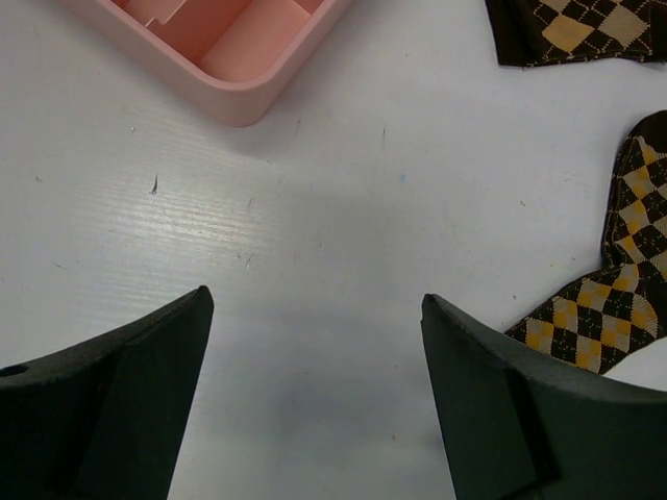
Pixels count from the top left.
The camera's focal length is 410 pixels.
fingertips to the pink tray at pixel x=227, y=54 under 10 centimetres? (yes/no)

No.

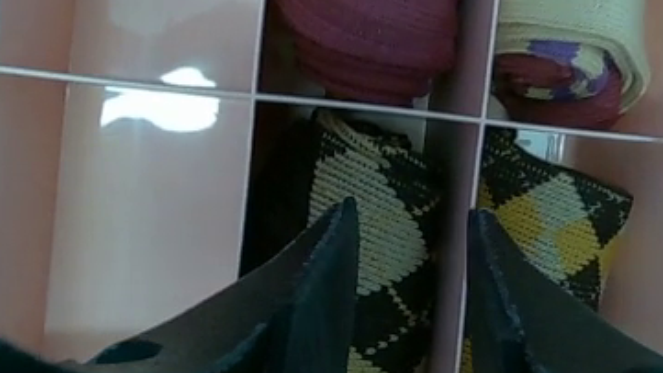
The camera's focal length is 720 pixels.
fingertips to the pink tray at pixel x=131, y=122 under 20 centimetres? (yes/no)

Yes.

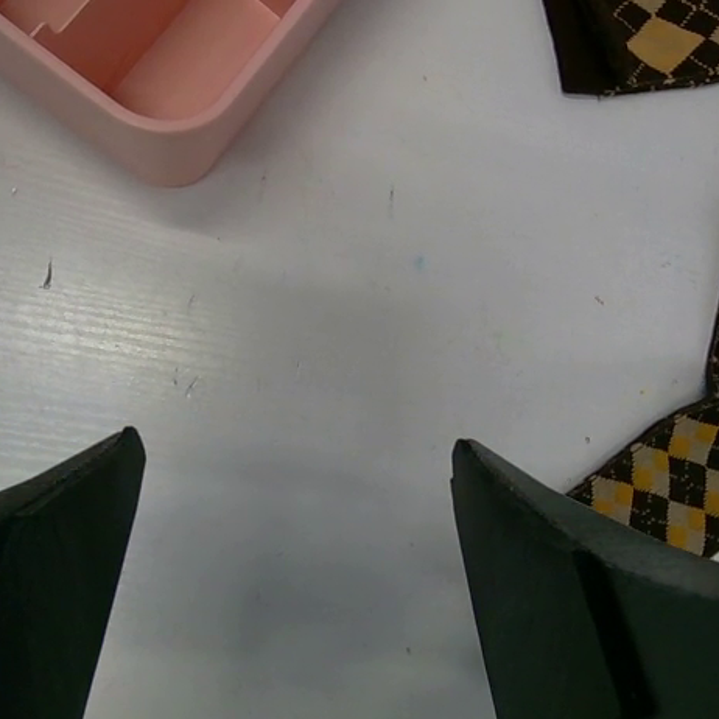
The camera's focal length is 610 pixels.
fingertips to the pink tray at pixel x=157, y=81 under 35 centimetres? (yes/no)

Yes.

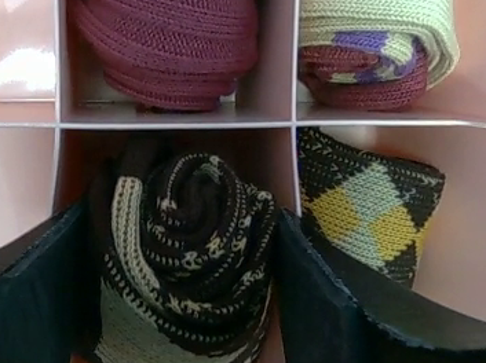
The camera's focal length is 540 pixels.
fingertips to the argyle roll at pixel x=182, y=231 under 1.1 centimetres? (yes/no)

No.

